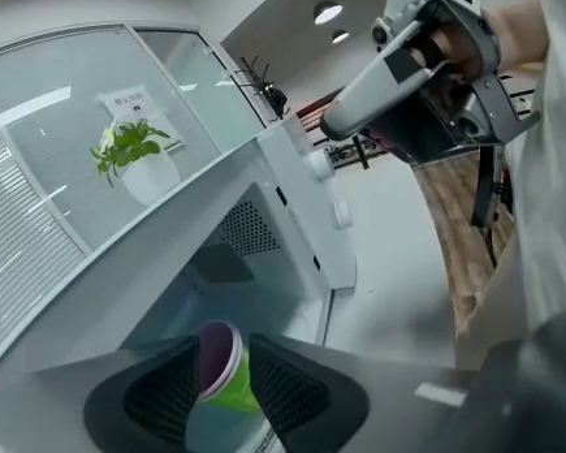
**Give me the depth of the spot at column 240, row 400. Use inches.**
about 4.8 in

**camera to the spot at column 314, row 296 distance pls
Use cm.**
about 25.2 cm

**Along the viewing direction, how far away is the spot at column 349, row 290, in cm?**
about 30.5 cm

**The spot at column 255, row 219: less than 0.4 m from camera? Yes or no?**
yes

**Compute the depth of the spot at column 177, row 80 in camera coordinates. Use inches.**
about 47.8 in

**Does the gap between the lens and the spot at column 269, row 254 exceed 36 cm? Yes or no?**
no

